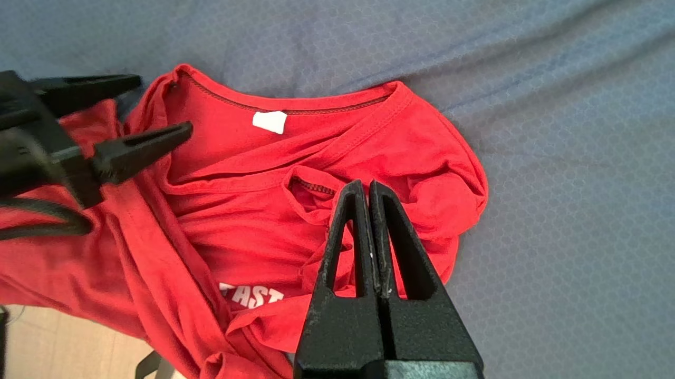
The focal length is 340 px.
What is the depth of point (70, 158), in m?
0.19
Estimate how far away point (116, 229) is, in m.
0.28
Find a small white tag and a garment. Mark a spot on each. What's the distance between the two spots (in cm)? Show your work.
Small white tag: pixel (268, 120), depth ≈ 27.1 cm
Garment: pixel (188, 272), depth ≈ 27.2 cm
Difference across the image ≈ 13.8 cm
Depth difference = 27.2 - 27.1 = 0.1 cm
Distance = sqrt(difference across the image^2 + depth difference^2) = sqrt(13.8^2 + 0.1^2) = 13.8 cm
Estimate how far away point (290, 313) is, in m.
0.27
